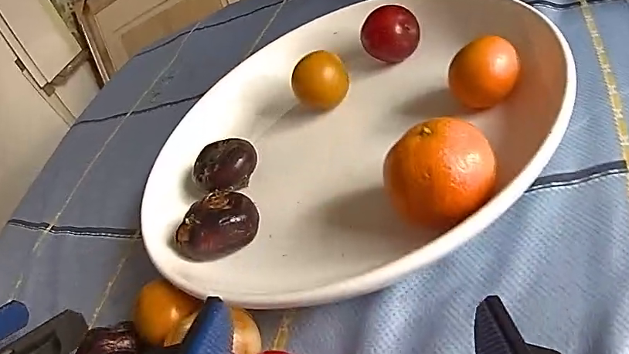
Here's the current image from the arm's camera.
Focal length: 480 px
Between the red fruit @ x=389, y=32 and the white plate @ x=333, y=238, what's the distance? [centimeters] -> 14.6 cm
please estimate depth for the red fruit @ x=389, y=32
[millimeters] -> 298 mm
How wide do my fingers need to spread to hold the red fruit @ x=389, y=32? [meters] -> 0.038 m
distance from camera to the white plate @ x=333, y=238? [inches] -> 9.0 in
